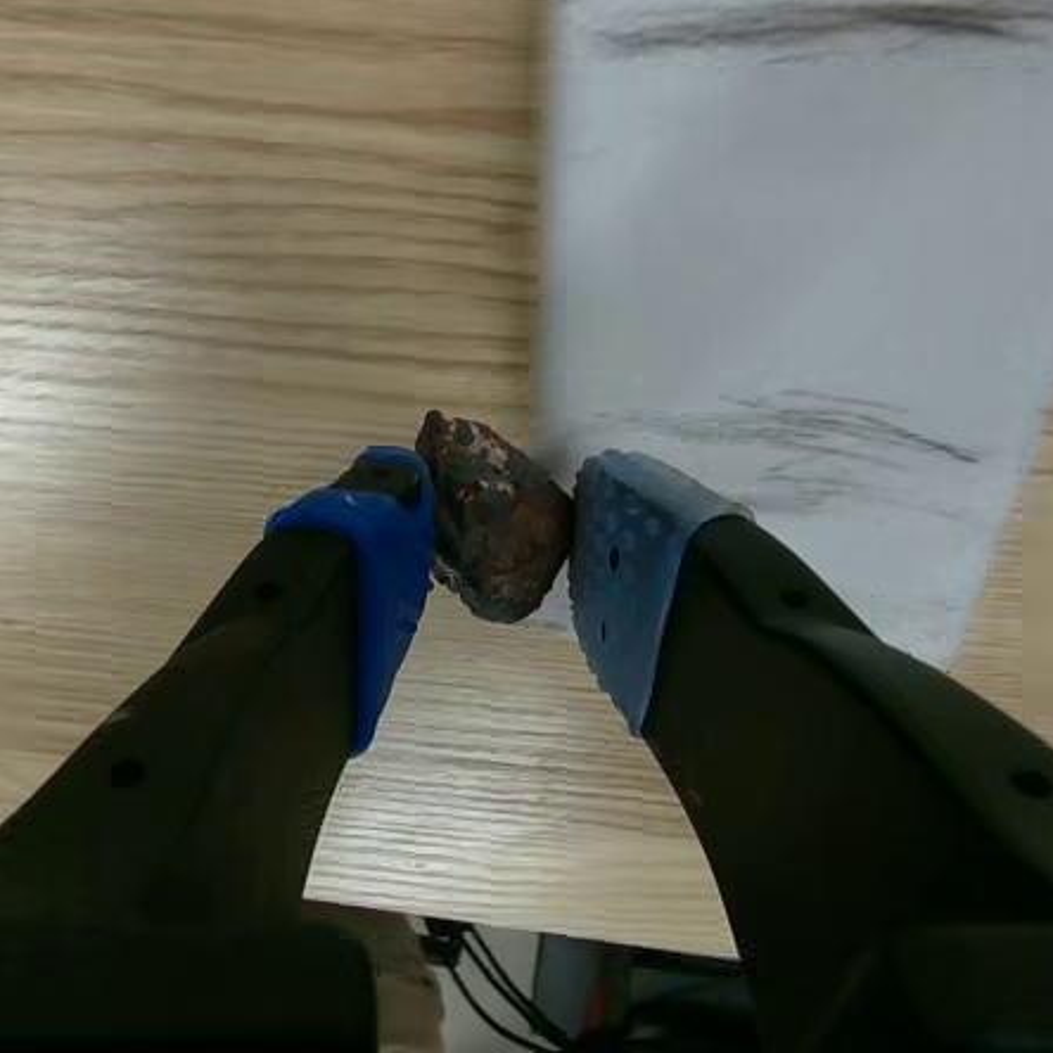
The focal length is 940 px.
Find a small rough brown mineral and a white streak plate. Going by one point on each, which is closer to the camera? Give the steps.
Small rough brown mineral: at (492, 515), depth ~ 13.1 cm
White streak plate: at (890, 226), depth ~ 10.0 cm
Comparison: 10.0 < 13.1
Closer to the camera: white streak plate
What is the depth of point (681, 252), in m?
0.105
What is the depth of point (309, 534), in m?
0.112
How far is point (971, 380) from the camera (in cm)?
10.8
